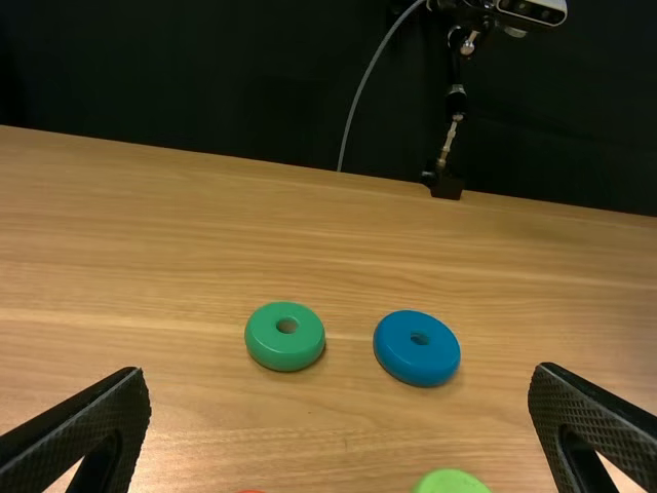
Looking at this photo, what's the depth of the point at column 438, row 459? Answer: 243 mm
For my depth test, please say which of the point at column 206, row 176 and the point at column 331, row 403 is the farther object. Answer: the point at column 206, row 176
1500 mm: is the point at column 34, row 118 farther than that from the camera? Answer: no
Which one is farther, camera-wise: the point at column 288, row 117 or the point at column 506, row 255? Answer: the point at column 288, row 117
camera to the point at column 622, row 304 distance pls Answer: 443 mm
